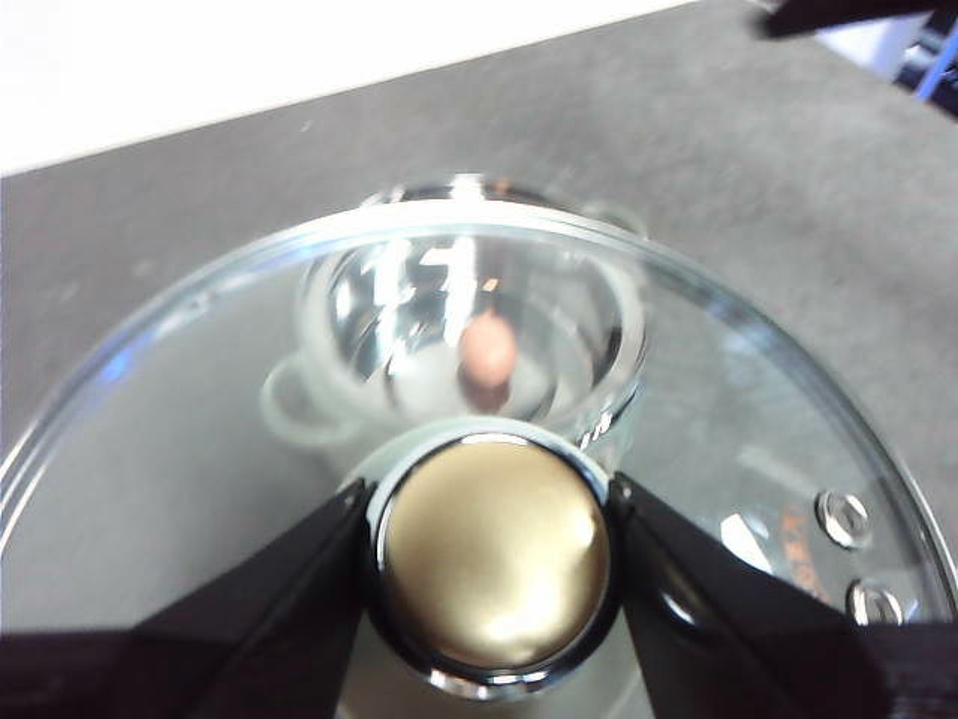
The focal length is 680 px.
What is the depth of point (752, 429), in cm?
54.5
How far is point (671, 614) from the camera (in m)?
0.094
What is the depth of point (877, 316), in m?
0.653
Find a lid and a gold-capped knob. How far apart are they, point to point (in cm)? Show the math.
Lid: at (220, 415), depth ≈ 53.0 cm
Gold-capped knob: at (497, 539), depth ≈ 10.4 cm
Gap in the image plane ≈ 21.1 cm
Depth gap = 53.0 − 10.4 = 42.6 cm
Straight-line distance = √(gap in the image plane² + depth gap²) = √(21.1² + 42.6²) = 47.5 cm
